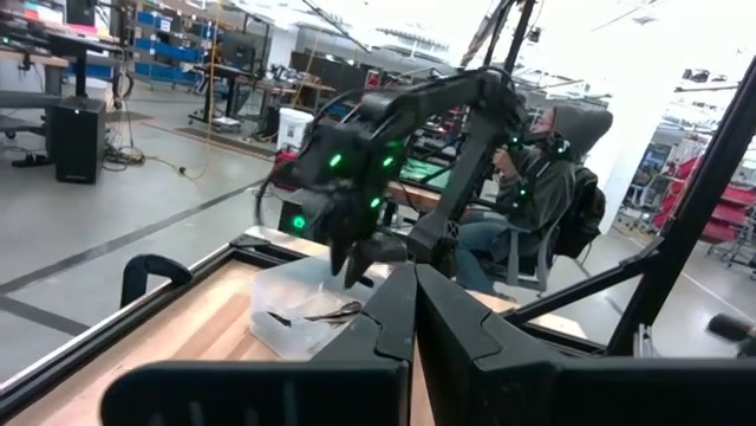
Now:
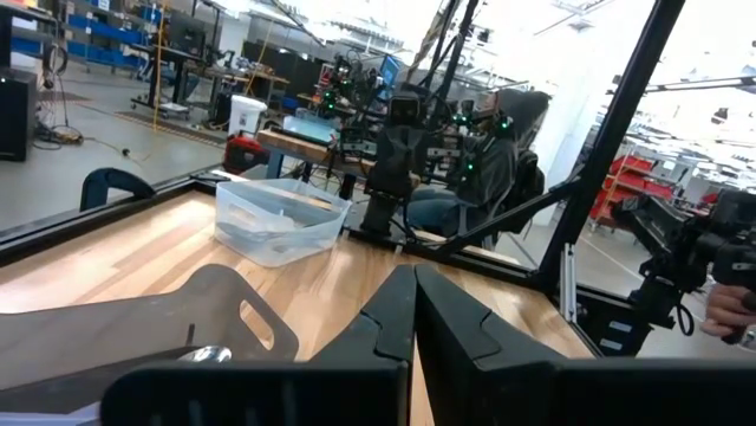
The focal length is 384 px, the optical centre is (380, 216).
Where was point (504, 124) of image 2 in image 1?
[561, 149]
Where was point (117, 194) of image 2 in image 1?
[156, 279]
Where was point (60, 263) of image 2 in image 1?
[92, 389]
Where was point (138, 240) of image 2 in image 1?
[173, 344]
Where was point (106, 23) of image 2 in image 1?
[168, 42]
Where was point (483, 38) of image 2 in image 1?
[534, 37]
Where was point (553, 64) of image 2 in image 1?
[612, 61]
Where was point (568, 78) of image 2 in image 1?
[630, 76]
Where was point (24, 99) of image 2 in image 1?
[94, 128]
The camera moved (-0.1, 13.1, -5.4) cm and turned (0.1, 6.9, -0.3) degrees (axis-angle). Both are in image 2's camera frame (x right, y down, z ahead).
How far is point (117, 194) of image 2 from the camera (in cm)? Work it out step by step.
Match in image 1: (156, 279)
Lens distortion: small
Corrected for the turn = (156, 279) rotated by (-0.1, -6.9, 0.3) degrees = (89, 284)
Shift in y = 284 - 194 = 90 px
Pixels from centre = 284 - 216 = 68 px
Depth = (focal length * move down - pixels from centre * move ahead) / shift = (384 * 13.1 - 68 * (-5.4)) / 90 = (5030.4 - (-367.2)) / 90 = 5397.6 / 90 = 60.0 cm
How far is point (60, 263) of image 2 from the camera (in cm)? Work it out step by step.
Match in image 1: (92, 389)
Lens distortion: small
Corrected for the turn = (92, 389) rotated by (-0.1, -6.9, 0.3) degrees = (11, 407)
Shift in y = 407 - 263 = 144 px
Pixels from centre = 407 - 216 = 191 px
Depth = (focal length * move down - pixels from centre * move ahead) / shift = (384 * 13.1 - 191 * (-5.4)) / 144 = (5030.4 - (-1031.4)) / 144 = 6061.8 / 144 = 42.1 cm
